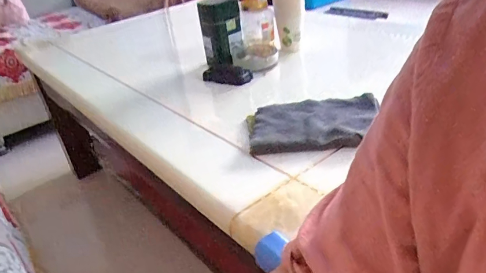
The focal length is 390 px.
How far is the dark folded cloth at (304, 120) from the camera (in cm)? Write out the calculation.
Opposite edges: (247, 129), (376, 114)
Actual size ≈ 20.4 cm
Apparent size = √((376 - 247)² + (129 - 114)²) = 130 px
Depth = focal length × actual size / apparent size = 390 × 20.4 / 130 = 61.2 cm
